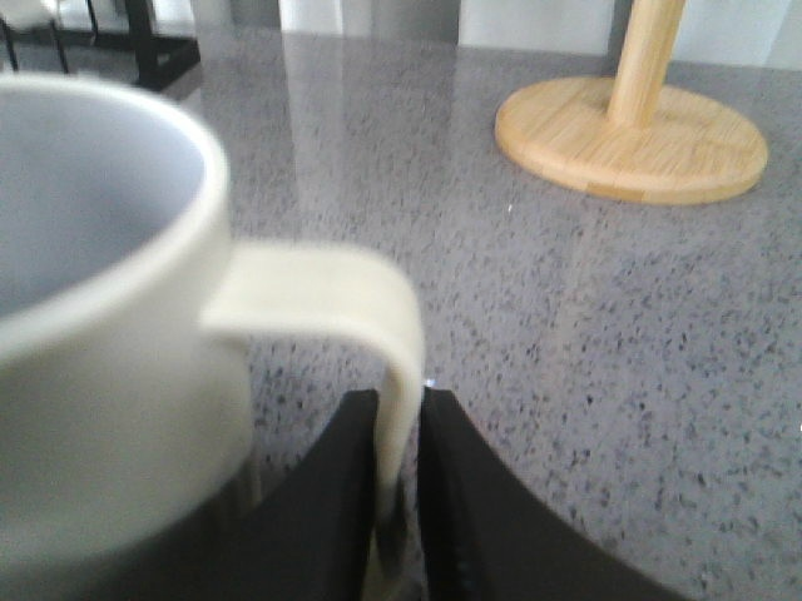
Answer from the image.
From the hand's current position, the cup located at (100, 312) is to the left.
